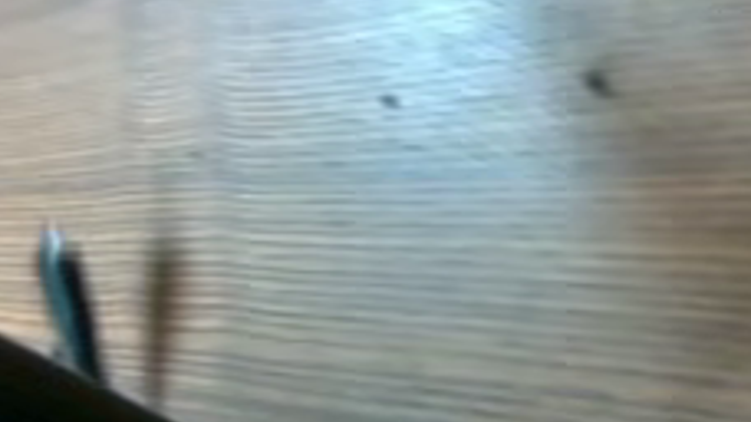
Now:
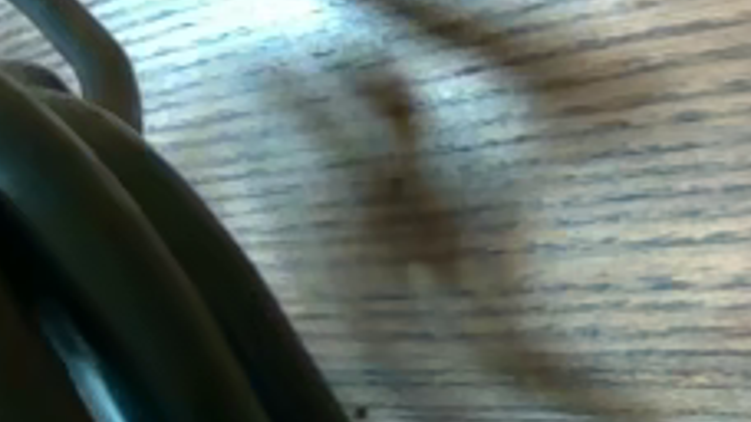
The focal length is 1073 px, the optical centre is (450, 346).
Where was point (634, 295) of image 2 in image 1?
out of view
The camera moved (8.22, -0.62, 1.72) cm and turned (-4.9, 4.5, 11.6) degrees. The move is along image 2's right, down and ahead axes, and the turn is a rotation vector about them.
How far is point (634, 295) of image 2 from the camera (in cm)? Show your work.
Same point in image 1: out of view, so can't triangulate
Depth by eye ~ 13.0 cm
